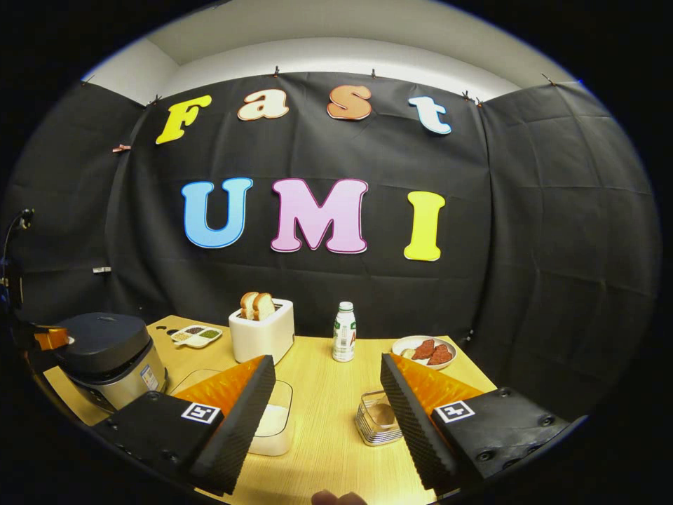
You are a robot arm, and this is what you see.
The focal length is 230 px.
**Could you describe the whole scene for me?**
A gripper with two dark jaws and orange parts reaches over a light wooden table set with food and kitchen items. Behind it hangs a black cloth backdrop decorated with big colourful letters.

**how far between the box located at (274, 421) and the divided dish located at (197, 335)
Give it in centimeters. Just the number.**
46.9

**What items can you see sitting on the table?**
I can see a toaster with bread, a bottle, a plate of food, a divided dish, a rice cooker and some clear containers.

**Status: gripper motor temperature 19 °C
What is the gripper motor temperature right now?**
The gripper motor temperature is 19 °C.

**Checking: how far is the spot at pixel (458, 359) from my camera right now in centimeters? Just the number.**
53.1

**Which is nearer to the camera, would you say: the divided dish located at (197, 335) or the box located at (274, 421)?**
box

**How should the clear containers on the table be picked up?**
Grip them gently by the sides and keep them upright, so they don't crack or spill.

